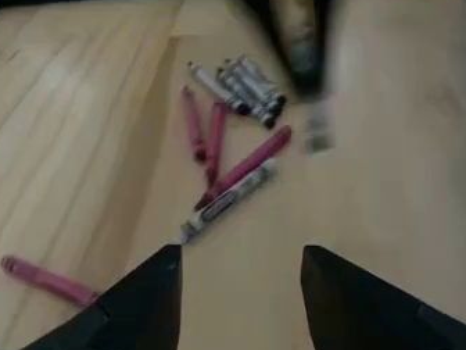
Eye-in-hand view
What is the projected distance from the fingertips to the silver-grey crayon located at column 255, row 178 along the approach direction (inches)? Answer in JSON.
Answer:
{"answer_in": 6.5}
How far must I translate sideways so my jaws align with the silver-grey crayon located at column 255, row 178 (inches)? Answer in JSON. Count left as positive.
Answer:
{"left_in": -0.8}
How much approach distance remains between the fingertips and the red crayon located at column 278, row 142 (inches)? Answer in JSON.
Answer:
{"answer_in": 7.7}
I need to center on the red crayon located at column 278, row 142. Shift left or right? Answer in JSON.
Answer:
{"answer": "right"}
